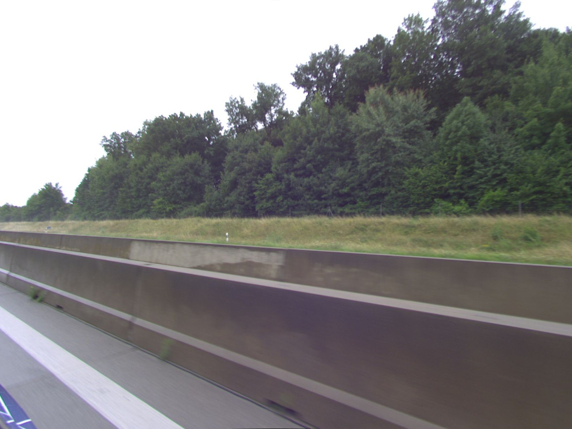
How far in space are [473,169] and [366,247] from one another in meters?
16.0

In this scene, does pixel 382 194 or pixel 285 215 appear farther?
pixel 285 215

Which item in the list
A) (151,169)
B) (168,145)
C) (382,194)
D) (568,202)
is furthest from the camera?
(168,145)

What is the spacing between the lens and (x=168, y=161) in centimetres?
7732

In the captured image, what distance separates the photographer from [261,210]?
51.3 meters

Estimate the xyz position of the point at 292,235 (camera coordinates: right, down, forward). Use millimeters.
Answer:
(633, 1927, 34050)

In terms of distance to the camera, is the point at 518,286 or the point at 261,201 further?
the point at 261,201

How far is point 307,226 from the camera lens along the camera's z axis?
34.5 metres

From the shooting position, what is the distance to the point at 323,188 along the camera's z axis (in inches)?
1709

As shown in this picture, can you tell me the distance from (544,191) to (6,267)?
120 feet

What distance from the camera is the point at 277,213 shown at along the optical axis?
4861 centimetres

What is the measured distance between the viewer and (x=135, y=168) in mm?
77409

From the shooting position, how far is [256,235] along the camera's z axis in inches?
1462

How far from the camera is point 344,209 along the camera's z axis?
41965 millimetres

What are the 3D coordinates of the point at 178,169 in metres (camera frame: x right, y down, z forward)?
(-20.92, -8.55, 68.93)

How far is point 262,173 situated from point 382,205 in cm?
2052

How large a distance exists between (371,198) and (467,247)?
21344 mm

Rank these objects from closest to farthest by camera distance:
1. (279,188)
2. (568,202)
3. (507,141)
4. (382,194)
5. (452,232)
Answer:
(452,232)
(568,202)
(507,141)
(382,194)
(279,188)

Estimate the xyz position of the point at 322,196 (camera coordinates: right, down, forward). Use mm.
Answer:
(4574, -2221, 45091)

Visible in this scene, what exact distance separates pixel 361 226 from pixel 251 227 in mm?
13405

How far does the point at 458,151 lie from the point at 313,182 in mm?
16548

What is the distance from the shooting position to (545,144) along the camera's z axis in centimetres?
3352
